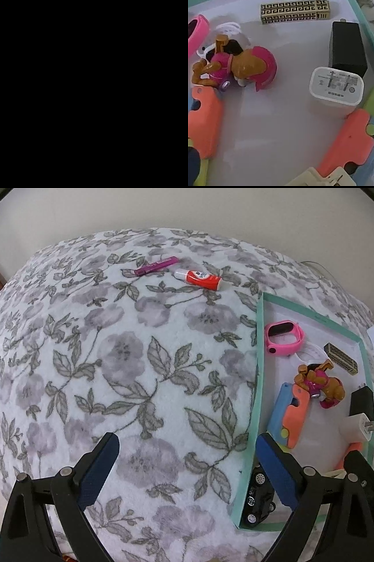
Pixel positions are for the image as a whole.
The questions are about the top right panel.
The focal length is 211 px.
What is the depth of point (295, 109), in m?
0.198
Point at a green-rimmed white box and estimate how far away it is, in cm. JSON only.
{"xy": [281, 85], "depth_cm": 20.9}
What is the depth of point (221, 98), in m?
0.199
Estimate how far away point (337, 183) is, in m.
0.144
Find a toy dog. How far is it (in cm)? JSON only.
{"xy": [241, 61], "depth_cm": 18.3}
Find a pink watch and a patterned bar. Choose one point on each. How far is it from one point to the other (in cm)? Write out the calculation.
Pink watch: at (188, 41), depth ≈ 20.5 cm
Patterned bar: at (295, 11), depth ≈ 22.7 cm
Gap in the image plane ≈ 12.2 cm
Depth gap = 22.7 - 20.5 = 2.2 cm
Distance = √(gap in the image plane² + depth gap²) = √(12.2² + 2.2²) = 12.4 cm
